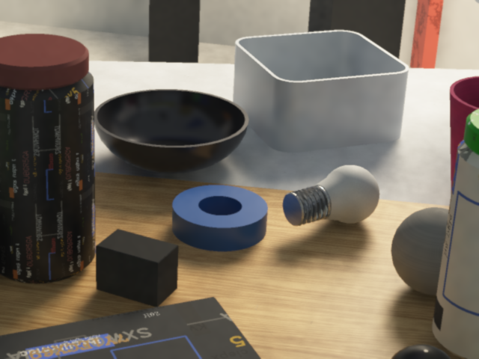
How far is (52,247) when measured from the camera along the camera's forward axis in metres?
0.715

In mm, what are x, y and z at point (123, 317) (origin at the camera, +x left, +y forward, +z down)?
(71, 676, 84)

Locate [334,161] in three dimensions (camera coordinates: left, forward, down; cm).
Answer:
(-8.0, 93.6, -1.6)

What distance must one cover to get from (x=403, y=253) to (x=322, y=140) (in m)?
0.251

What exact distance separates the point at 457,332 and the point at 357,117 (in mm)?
330

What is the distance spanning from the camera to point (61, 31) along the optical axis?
160.66 inches

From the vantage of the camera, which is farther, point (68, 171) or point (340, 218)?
point (340, 218)

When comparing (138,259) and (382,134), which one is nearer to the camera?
(138,259)

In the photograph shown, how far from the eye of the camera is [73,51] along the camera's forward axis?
2.273 ft

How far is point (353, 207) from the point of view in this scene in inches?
31.74

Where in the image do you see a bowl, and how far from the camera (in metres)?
(171, 128), 0.956 metres

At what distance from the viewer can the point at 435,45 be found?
12.121 ft

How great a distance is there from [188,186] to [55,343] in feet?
0.835

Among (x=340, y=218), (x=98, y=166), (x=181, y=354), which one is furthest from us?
(x=98, y=166)

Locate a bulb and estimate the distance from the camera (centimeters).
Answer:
[334, 198], 80.1 centimeters

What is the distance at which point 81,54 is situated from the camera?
27.15 inches

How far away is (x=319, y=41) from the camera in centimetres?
105.2

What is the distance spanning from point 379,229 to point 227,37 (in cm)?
323.5

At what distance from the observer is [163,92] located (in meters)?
0.959
